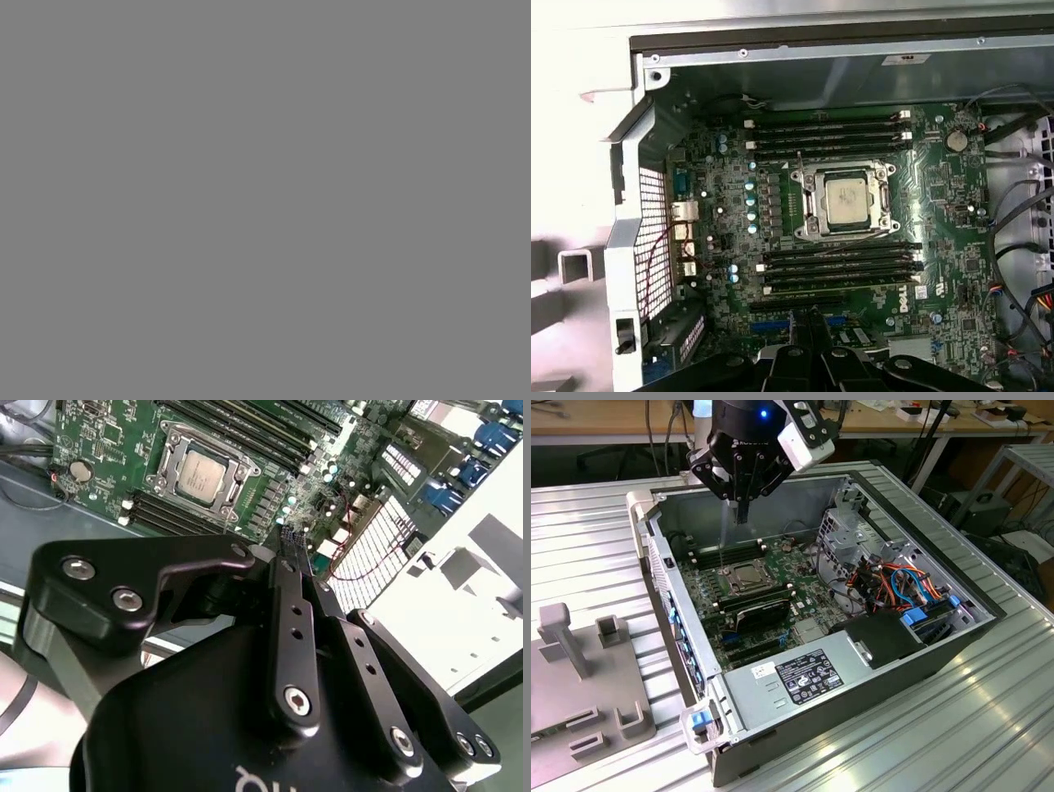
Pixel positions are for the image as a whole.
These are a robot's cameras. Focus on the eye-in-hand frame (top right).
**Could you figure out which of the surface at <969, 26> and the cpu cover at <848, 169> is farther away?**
Farther: the cpu cover at <848, 169>

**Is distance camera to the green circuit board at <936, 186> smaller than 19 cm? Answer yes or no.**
No.

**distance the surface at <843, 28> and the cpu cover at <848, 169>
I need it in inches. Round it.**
Roughly 6 in.

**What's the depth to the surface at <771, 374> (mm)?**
Somewhere near 99 mm.

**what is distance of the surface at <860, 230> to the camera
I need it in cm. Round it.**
35 cm.

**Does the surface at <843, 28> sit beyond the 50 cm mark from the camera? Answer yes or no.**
No.

